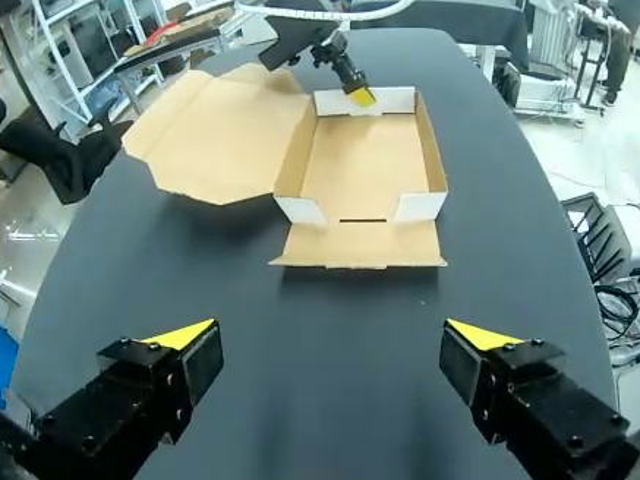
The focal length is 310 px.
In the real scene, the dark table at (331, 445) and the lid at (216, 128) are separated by 0.323 metres, point to point.
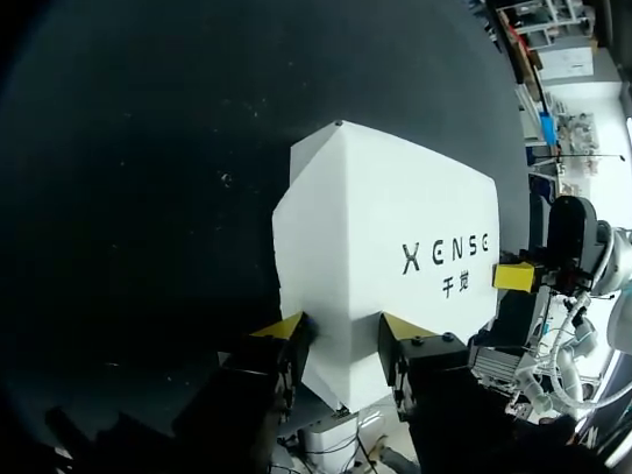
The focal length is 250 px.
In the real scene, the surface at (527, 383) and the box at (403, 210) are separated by 1.913 metres, point to point.
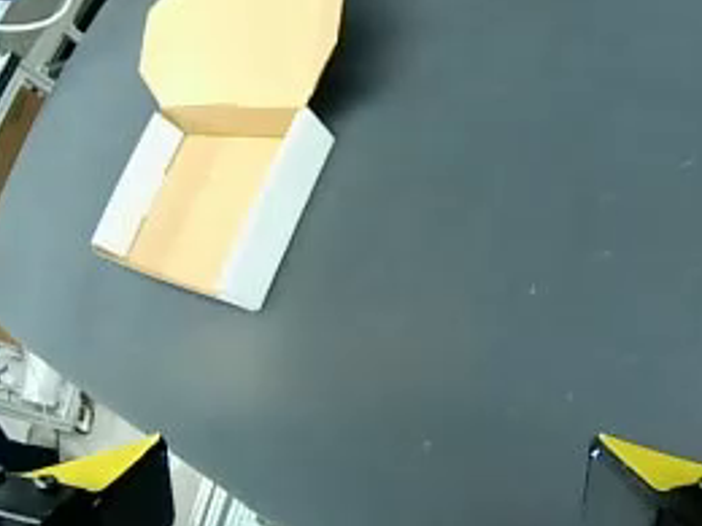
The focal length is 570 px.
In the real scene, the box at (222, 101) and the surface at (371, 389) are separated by 0.266 metres, point to point.
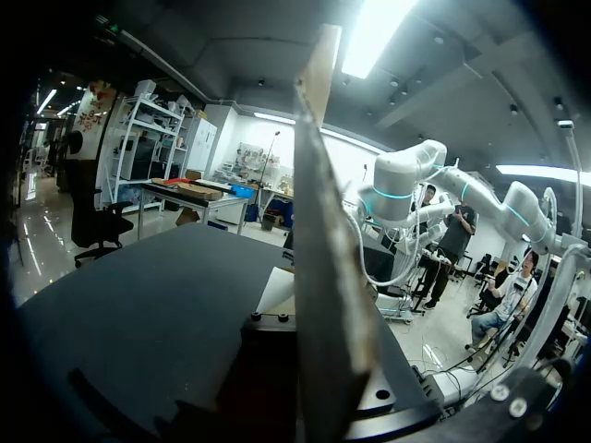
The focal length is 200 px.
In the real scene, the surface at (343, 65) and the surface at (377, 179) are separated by 2.012 metres, point to point.
